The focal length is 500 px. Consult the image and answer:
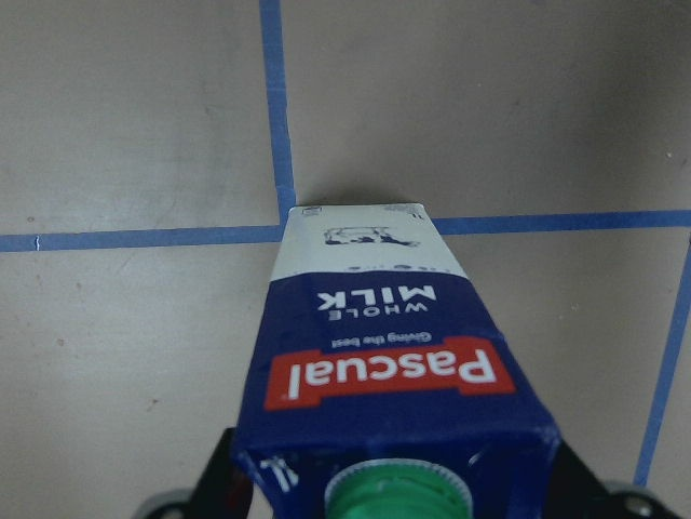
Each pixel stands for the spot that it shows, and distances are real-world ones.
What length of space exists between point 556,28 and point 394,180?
0.11 m

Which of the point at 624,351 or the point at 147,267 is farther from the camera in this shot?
the point at 624,351

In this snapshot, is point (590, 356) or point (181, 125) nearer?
point (181, 125)

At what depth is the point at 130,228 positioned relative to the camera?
0.28 m

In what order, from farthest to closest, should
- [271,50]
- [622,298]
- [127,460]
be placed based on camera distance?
[127,460], [622,298], [271,50]

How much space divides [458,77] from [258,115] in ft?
0.34

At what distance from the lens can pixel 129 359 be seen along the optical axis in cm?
30.8

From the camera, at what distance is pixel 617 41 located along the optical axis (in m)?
0.25

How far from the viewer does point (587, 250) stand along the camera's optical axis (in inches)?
11.42

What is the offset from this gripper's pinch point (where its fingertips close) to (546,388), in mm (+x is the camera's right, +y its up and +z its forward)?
(117, -26, 164)

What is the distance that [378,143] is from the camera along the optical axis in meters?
0.27

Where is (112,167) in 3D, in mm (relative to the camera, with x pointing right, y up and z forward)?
(-124, 49, 266)

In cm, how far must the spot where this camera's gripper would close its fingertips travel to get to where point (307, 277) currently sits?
5.9

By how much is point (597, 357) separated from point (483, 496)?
24.4 centimetres

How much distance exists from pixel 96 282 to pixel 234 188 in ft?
0.33

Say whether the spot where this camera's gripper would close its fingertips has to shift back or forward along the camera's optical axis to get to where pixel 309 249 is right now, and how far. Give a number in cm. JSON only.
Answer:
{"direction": "forward", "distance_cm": 4.2}

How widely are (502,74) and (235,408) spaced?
0.825 ft

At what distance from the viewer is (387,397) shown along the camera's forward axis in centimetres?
11.5

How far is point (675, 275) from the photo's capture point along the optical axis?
0.30m

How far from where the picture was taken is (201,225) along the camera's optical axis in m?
0.28

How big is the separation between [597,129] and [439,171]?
0.09m

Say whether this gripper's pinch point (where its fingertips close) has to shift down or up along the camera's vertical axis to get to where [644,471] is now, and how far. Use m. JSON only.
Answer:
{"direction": "down", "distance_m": 0.092}

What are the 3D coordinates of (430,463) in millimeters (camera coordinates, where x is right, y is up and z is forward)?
(18, -43, 107)

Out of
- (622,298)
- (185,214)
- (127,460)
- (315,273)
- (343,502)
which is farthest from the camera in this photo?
(127,460)

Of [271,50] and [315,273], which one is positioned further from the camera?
[271,50]

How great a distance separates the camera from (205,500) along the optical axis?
11.1cm

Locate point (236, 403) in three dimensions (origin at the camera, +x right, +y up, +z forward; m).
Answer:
(-0.071, -0.092, 0.322)
